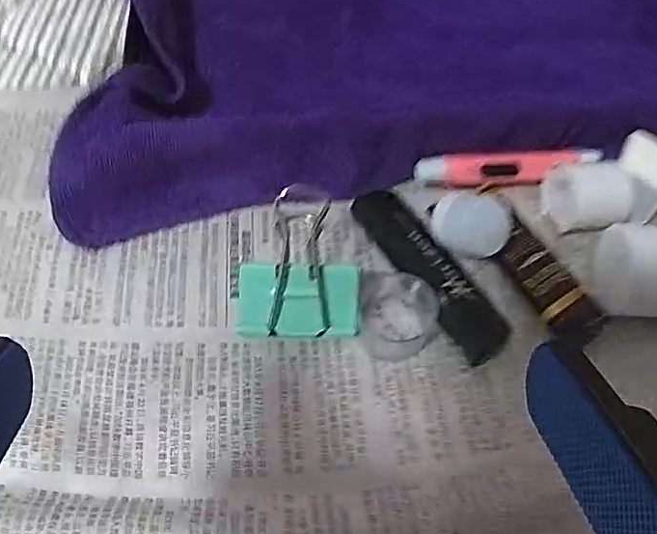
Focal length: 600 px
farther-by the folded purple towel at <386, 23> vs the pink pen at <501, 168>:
6.3 centimetres
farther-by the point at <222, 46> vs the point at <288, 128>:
6.6 centimetres
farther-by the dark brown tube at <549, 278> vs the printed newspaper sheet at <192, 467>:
3.8 centimetres
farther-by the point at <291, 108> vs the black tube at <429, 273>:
4.7 centimetres
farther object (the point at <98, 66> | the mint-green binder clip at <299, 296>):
the point at <98, 66>
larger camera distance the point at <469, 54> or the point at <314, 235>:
the point at <469, 54>
